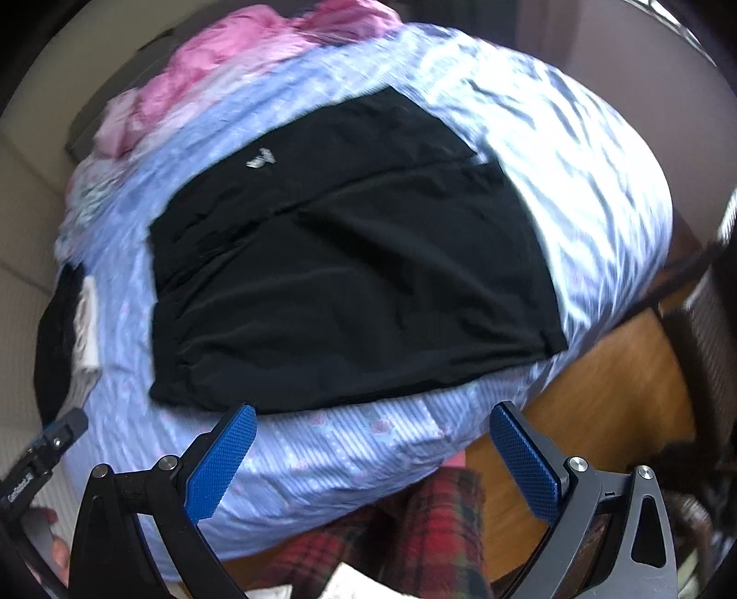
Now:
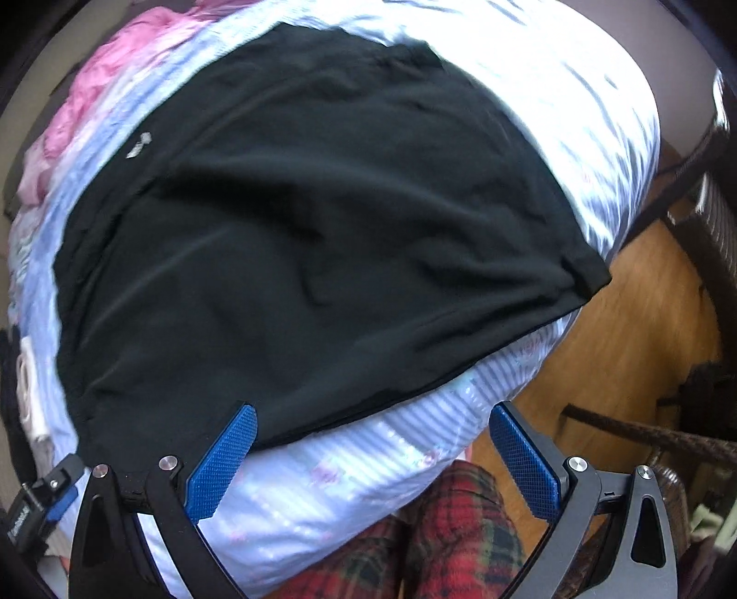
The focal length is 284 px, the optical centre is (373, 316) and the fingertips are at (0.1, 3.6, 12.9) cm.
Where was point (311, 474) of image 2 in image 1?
[371, 426]
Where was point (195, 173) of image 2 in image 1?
[334, 221]
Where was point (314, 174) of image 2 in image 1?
[413, 252]
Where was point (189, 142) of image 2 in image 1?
[326, 192]
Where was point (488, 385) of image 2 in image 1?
[483, 394]
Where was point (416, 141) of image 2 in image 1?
[474, 243]
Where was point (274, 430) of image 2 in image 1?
[355, 392]
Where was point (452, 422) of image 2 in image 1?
[459, 410]
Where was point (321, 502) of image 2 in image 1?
[371, 446]
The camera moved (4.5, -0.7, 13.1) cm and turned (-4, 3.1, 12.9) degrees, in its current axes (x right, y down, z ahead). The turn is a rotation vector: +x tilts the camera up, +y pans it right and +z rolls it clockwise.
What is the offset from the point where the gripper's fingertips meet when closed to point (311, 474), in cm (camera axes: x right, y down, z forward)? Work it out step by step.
Match in image 1: (371, 426)
Lens distortion: too large to triangulate
Depth: about 15.5 cm
Right of the camera: about -3.9 cm
Down from the camera: about 9.9 cm
From the fingertips = (right, down, depth) - fingertips = (-3.9, 9.9, 15.5) - (0.1, 3.6, 12.9) = (-4.0, 6.3, 2.6) cm
If I closed now, would that point be between the fingertips? no
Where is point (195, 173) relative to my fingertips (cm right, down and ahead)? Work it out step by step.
Match in image 1: (334, 221)
Lens distortion: too large to triangulate
Depth: about 15.9 cm
Right of the camera: about -13.0 cm
Down from the camera: about -10.6 cm
From the fingertips = (right, down, depth) - fingertips = (-13.0, -10.6, 15.9) - (0.1, 3.6, 12.9) = (-13.1, -14.2, 3.0) cm
If I closed now, would that point be between the fingertips? no
